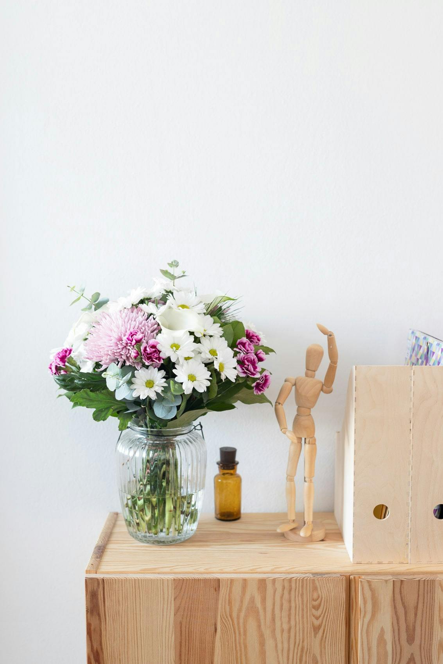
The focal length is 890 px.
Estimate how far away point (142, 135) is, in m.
1.58
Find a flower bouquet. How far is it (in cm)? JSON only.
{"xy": [161, 390], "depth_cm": 134.5}
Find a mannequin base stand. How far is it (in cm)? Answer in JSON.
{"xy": [312, 537], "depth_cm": 147.4}
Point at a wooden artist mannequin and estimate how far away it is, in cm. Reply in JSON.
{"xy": [307, 433], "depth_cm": 148.1}
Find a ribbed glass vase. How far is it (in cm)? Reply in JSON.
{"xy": [161, 482], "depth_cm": 142.6}
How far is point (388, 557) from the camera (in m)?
1.40
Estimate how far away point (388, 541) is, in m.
1.40
